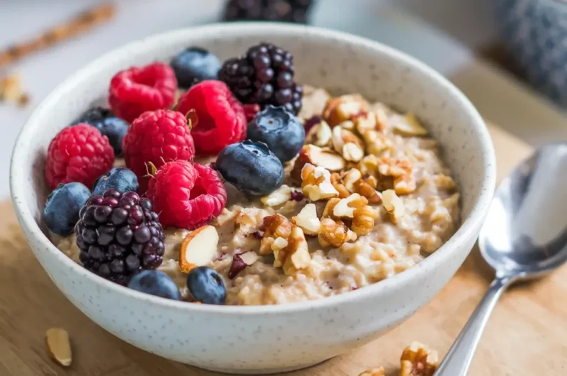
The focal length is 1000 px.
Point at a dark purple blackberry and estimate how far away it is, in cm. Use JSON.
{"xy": [119, 235], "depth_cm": 26.5}
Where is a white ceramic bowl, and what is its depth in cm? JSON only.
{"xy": [283, 321], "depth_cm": 25.4}
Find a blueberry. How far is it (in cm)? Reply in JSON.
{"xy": [251, 167], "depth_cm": 28.8}
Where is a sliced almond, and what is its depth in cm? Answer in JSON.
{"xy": [317, 160], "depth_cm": 30.8}
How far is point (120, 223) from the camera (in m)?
0.265
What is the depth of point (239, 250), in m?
0.280
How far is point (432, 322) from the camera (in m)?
0.306
